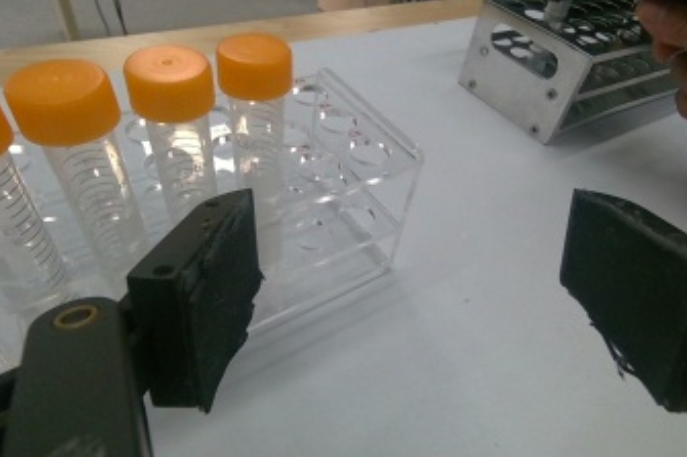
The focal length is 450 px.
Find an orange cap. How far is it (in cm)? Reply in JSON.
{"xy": [62, 101], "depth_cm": 9.5}
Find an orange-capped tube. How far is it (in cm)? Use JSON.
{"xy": [167, 70], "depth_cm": 10.8}
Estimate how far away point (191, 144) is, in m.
0.12
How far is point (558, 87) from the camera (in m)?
0.31
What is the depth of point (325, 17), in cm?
50.6
